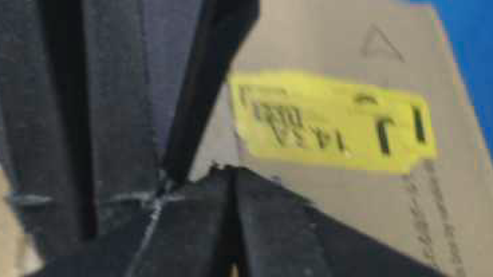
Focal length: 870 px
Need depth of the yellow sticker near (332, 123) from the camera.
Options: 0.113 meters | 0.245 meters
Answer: 0.245 meters
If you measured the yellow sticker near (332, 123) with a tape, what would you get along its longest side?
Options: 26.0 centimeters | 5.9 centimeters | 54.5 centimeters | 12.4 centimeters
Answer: 5.9 centimeters
